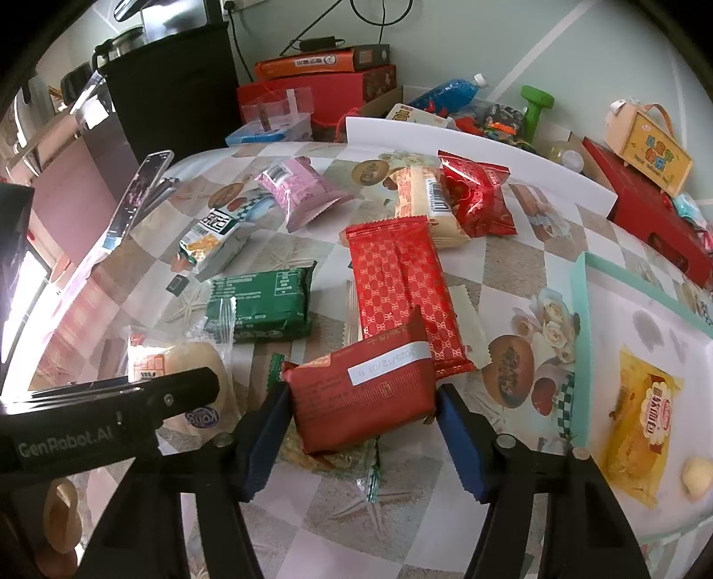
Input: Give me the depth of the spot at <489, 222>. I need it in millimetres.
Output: 209 mm.
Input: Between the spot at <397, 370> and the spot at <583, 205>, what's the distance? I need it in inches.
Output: 14.5 in.
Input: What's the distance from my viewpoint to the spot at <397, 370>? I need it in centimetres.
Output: 11.1 cm.
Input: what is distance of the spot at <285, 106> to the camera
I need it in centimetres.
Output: 41.4 cm.
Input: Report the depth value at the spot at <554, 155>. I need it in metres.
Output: 0.323 m.
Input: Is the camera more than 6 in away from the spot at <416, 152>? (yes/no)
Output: Yes.
